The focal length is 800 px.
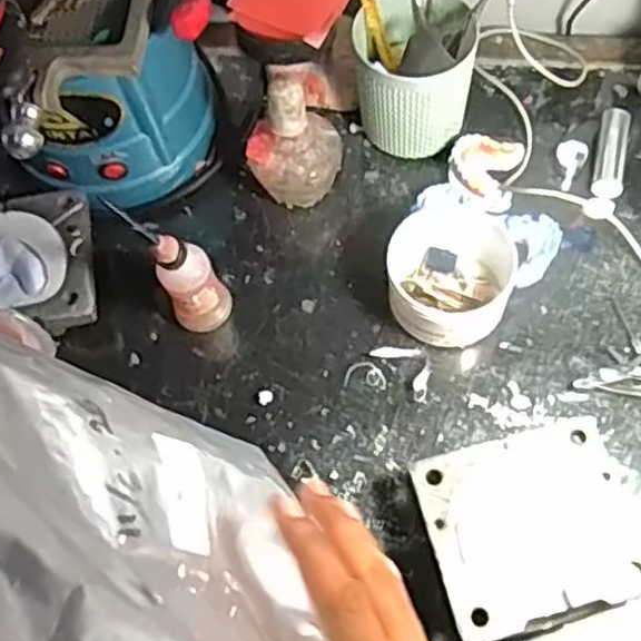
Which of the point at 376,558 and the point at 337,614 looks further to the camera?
the point at 376,558

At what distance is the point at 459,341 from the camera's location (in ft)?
1.941

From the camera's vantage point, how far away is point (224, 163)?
0.688 meters

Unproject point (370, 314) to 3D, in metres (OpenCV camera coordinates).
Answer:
(0.039, -0.005, 0.625)

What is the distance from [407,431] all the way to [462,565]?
4.59 inches

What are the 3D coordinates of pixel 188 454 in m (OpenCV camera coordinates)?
(-0.058, 0.059, 0.357)

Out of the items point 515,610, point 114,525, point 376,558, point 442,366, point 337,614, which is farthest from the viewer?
point 442,366

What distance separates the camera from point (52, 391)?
0.312 meters

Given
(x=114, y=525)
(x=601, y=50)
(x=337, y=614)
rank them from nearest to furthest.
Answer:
(x=114, y=525), (x=337, y=614), (x=601, y=50)

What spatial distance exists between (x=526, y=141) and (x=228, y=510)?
0.447 metres

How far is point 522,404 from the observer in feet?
1.911

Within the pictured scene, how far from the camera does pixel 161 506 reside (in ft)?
1.058

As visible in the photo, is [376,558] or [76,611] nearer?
[76,611]

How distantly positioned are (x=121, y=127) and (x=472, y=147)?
28.0 centimetres

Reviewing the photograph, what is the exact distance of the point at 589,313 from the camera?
0.612 m

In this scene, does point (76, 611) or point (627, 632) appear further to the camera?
point (627, 632)

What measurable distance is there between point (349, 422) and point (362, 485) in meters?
0.047

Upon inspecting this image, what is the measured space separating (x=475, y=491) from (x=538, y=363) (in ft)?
0.423

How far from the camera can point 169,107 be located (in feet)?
2.054

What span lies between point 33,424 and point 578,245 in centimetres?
47.0

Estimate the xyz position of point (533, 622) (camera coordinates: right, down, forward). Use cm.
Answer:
(12.7, 18.0, 47.9)

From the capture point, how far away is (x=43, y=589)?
0.222m

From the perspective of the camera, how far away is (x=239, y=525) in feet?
1.205
